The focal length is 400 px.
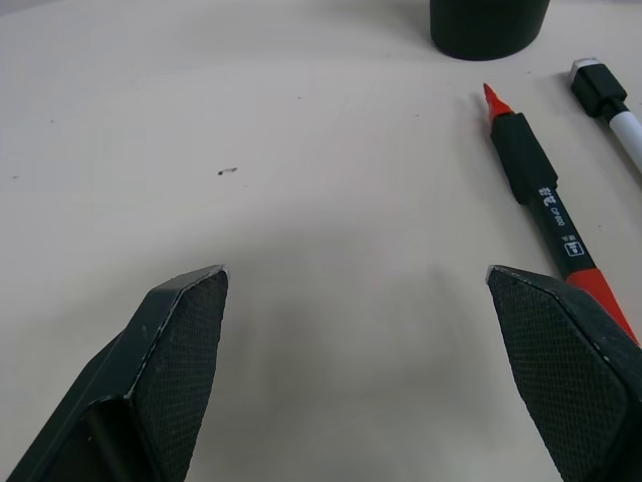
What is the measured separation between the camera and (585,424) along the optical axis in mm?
64

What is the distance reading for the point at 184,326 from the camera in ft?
0.241

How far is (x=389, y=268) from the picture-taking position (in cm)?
14.3

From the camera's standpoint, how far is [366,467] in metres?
0.097

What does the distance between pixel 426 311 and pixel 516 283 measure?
0.045 m

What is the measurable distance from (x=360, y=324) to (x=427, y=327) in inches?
0.83

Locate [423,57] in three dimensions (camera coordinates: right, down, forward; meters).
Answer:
(0.056, -0.101, 0.219)

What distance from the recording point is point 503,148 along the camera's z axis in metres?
0.166

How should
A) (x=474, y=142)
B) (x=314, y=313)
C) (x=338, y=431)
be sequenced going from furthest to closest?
(x=474, y=142)
(x=314, y=313)
(x=338, y=431)

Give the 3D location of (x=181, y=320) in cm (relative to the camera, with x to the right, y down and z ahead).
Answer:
(-2.5, 1.4, 7.2)

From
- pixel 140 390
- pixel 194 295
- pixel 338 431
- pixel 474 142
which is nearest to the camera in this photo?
pixel 140 390

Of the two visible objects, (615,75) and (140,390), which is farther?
(615,75)

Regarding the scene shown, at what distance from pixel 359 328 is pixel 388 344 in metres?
0.011

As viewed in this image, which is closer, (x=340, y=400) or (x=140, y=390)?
(x=140, y=390)

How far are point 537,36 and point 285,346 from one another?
0.211 m

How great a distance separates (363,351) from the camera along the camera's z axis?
123 mm

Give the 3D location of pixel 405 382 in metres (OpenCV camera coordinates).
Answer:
(0.024, 0.040, 0.112)

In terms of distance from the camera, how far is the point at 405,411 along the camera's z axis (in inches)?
4.16

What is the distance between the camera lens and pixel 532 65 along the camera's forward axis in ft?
0.657

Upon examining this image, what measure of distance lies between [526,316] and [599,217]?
0.295 feet

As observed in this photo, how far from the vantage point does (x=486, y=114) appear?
0.185 m

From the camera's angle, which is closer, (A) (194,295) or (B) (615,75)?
(A) (194,295)

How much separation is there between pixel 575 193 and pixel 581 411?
114mm
